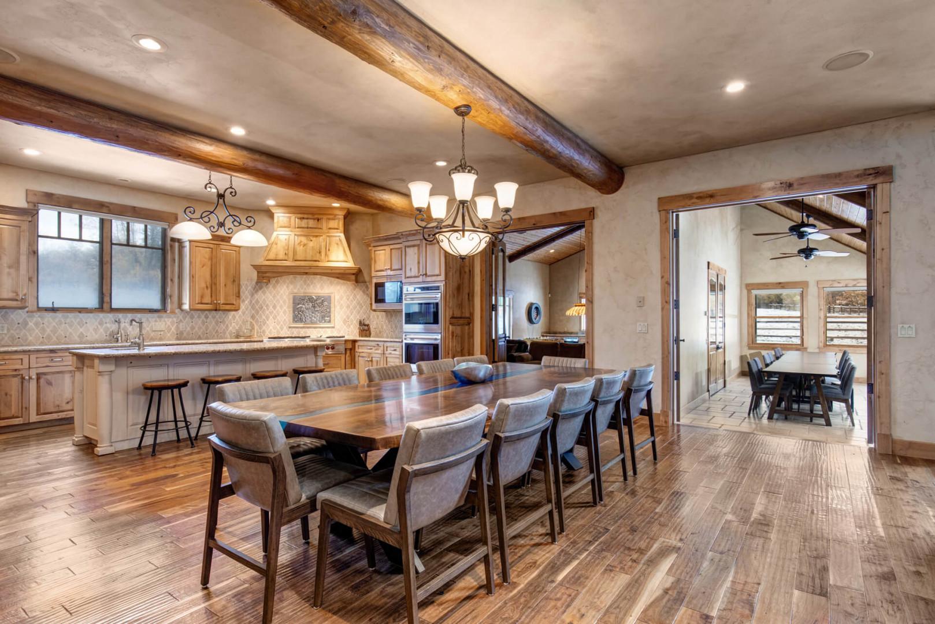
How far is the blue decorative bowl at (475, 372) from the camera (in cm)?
339.1
